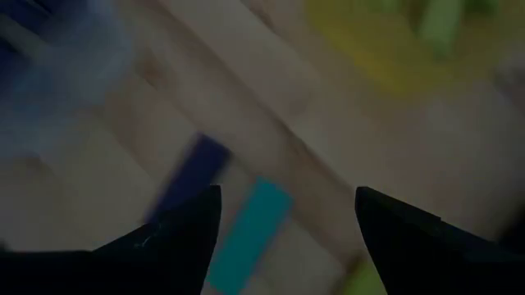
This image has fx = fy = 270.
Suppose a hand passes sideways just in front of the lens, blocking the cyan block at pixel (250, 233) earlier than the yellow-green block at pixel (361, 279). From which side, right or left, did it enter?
left
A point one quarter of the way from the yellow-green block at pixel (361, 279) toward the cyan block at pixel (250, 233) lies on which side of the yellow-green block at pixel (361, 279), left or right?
left
